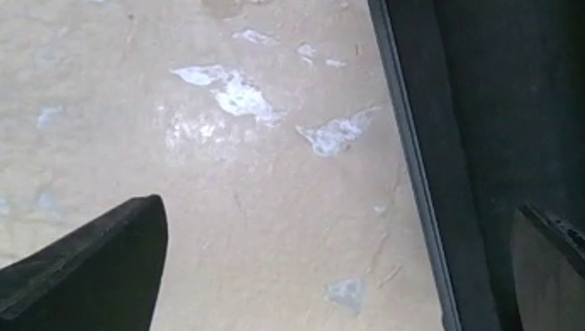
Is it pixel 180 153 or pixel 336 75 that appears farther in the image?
pixel 180 153

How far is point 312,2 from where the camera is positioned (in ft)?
0.82

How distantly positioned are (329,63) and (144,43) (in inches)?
2.62

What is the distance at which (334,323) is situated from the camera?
0.31 m

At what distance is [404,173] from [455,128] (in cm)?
6.8

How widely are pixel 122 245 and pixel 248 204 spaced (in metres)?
0.16

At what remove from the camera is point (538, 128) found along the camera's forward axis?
22.5cm

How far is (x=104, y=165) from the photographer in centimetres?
29.1

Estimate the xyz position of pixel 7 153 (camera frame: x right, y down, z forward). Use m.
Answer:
(-0.108, -0.006, 0.295)

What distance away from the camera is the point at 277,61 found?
0.26 metres

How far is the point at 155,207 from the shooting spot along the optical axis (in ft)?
0.48

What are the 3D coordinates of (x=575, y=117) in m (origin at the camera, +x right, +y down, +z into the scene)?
(0.088, -0.015, 0.219)

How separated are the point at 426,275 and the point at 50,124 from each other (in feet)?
0.51

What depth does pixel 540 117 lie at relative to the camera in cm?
22.3

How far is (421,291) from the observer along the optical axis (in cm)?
29.5

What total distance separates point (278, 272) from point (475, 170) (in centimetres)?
10.2

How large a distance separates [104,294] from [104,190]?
0.604 ft

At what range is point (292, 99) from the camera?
10.49 inches

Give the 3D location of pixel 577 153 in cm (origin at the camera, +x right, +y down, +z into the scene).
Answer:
(9.0, -0.4, 22.4)
